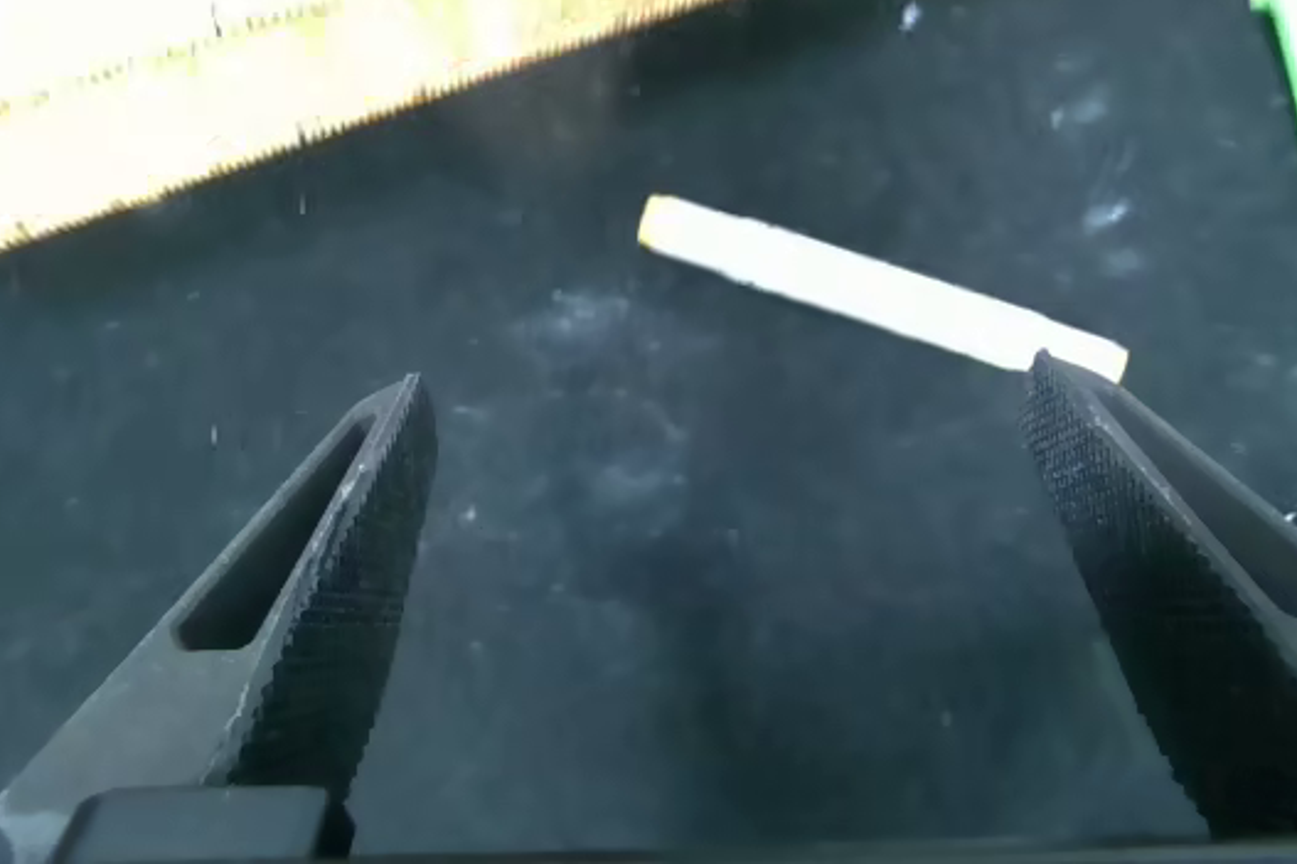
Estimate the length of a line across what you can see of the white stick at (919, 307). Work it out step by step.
True span ≈ 15.3 cm
Opposite edges: (642, 217), (1120, 372)
Apparent span = √((1120 − 642)² + (372 − 217)²) = 503 px
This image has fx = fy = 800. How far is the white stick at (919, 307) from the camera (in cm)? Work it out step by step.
Distance = focal length × true span ÷ apparent span = 800 × 15.3 ÷ 503 = 24.3 cm
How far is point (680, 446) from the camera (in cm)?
24.4
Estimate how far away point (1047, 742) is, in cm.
24.5
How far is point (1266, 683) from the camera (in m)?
0.07
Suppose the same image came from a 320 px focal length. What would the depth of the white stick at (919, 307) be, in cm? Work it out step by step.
Distance = focal length × true span ÷ apparent span = 320 × 15.3 ÷ 503 = 9.7 cm
